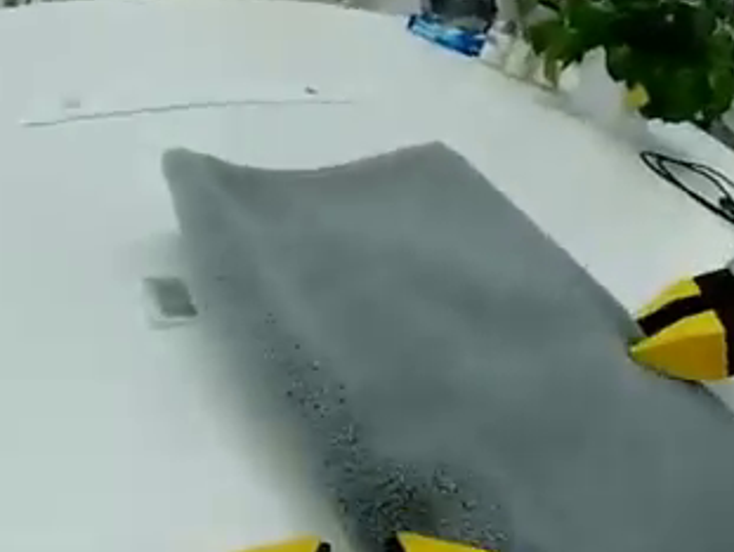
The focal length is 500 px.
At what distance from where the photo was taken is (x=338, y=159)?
32.2 centimetres

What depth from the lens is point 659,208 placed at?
457mm

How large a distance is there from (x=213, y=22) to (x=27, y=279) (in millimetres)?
578

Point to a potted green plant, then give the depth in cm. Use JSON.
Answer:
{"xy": [645, 27], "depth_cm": 56.5}

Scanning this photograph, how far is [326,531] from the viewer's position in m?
0.127

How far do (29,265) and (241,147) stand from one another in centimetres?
16.1

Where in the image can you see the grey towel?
(468, 364)

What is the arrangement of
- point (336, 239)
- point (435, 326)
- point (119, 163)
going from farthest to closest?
point (119, 163)
point (336, 239)
point (435, 326)

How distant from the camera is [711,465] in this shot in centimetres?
15.1

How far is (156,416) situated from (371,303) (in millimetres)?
89

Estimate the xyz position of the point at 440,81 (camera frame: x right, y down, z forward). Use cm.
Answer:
(9.0, -24.7, 59.5)

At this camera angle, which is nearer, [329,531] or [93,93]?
[329,531]

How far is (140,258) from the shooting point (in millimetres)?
199

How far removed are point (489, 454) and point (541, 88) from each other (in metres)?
0.798

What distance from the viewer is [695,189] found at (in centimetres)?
59.3

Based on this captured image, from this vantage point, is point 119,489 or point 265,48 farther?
point 265,48

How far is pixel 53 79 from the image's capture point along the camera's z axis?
1.150 feet

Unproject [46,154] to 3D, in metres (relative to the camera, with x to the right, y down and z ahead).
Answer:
(-0.192, -0.076, 0.249)

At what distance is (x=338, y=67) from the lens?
525 millimetres
